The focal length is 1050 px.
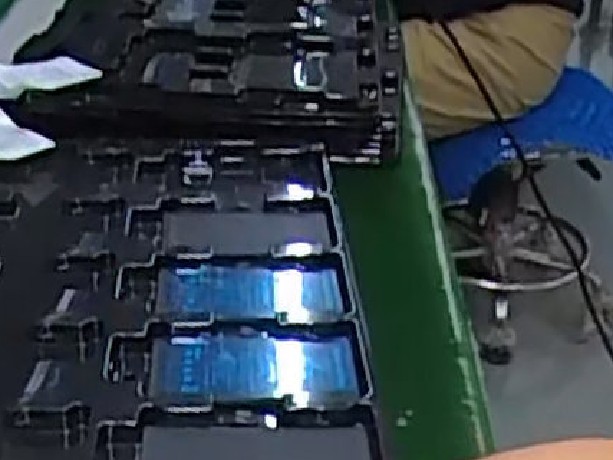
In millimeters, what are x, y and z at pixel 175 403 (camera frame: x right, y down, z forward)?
(-52, 69, 415)

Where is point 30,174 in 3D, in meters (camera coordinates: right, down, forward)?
(-0.160, -0.032, 0.600)

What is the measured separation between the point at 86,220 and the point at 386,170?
193mm

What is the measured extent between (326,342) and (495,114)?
105.7cm

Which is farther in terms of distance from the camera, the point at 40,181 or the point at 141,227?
the point at 40,181

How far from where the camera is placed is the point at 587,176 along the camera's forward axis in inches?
62.95

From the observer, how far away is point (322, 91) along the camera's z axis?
2.078ft

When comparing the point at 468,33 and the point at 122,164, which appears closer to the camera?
the point at 122,164

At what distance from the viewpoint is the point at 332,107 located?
628 millimetres

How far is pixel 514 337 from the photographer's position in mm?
1598

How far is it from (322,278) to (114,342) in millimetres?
109

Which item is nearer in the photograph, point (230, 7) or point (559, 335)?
point (230, 7)

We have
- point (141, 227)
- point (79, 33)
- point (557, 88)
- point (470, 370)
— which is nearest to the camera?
point (470, 370)

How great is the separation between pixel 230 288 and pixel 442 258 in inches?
4.94

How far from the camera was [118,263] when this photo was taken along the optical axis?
0.503m

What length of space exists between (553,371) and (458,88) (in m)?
0.494

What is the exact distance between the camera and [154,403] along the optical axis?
0.413 metres

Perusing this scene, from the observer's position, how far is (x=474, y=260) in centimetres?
166.5

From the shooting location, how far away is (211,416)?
0.414 metres

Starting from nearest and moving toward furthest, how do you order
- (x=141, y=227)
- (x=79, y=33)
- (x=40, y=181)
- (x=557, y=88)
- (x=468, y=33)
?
1. (x=141, y=227)
2. (x=40, y=181)
3. (x=79, y=33)
4. (x=468, y=33)
5. (x=557, y=88)

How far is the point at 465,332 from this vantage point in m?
0.503

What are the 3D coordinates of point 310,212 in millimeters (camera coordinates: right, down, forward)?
(2, -9, 556)

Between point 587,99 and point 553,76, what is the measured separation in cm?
5.6
